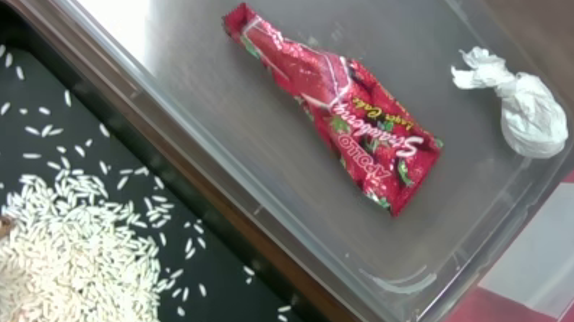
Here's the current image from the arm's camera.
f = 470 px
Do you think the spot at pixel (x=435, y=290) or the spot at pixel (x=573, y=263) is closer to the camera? spot at pixel (x=573, y=263)
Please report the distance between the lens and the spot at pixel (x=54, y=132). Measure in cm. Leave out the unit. 24.1
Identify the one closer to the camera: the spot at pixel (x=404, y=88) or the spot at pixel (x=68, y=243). spot at pixel (x=68, y=243)
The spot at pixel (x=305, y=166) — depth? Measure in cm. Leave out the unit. 25.9
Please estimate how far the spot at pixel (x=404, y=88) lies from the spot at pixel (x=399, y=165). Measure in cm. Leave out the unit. 4.9
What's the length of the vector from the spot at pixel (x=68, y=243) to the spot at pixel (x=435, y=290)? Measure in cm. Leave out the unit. 19.5
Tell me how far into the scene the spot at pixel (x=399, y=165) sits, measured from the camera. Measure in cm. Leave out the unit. 25.5
